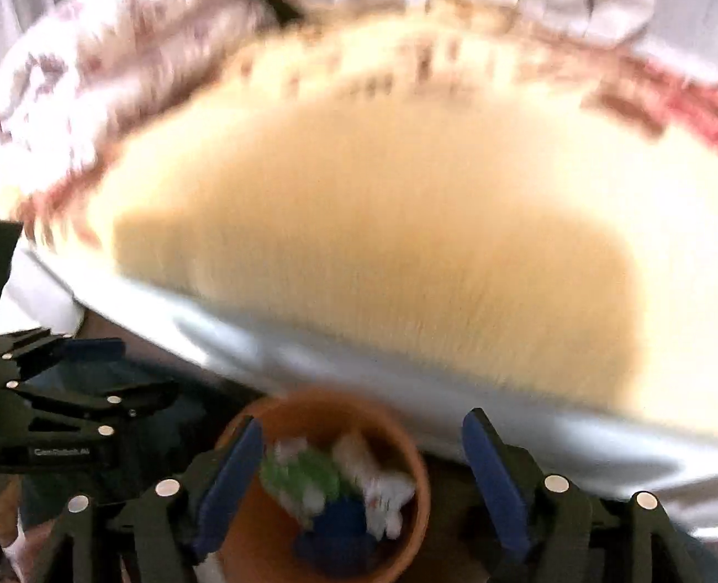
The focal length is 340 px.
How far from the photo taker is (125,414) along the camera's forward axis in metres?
0.128

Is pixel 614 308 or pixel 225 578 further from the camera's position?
pixel 225 578

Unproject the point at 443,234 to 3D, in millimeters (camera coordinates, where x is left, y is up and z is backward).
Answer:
(-32, 22, -125)

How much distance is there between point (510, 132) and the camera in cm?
15.9

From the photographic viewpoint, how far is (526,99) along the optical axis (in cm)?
23.1

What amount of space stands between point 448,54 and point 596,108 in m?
0.165

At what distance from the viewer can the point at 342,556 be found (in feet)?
1.030

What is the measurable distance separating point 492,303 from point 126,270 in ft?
0.780

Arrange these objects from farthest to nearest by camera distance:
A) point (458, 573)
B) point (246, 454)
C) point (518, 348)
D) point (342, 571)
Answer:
1. point (458, 573)
2. point (342, 571)
3. point (518, 348)
4. point (246, 454)

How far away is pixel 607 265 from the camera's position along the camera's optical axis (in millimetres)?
103

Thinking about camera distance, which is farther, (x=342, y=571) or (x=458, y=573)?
(x=458, y=573)

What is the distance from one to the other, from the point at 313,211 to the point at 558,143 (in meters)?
0.136

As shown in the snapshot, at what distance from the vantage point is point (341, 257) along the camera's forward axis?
0.457ft

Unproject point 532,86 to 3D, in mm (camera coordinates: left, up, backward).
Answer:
(-158, 197, -244)

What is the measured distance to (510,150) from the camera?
147 millimetres

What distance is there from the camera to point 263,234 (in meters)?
0.155

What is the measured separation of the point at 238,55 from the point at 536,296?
57.6cm

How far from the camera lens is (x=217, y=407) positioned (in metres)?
0.433

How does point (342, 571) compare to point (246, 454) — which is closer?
point (246, 454)

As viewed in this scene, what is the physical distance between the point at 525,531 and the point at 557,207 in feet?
0.389

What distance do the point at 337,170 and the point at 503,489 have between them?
14.8 cm

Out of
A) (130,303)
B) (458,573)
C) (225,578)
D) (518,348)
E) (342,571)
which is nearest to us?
(518,348)

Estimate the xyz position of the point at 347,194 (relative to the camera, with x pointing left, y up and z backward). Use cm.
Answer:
(0.5, 4.3, -14.7)
